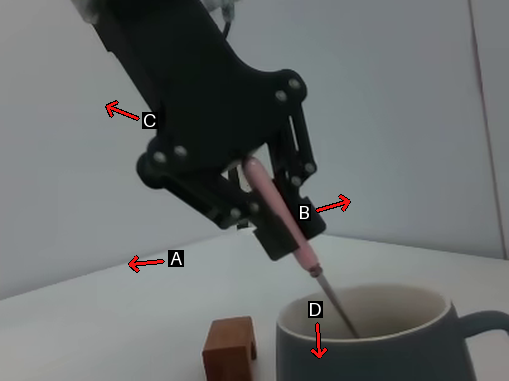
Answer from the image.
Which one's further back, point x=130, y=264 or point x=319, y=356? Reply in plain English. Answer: My answer is point x=130, y=264.
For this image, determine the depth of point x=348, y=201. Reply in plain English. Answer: Estimated at 35.1 inches.
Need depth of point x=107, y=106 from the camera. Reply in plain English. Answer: About 37.2 inches.
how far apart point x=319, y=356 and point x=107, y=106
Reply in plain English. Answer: 26.4 inches
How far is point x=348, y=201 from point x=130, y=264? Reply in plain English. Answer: Estimated: 10.9 inches.
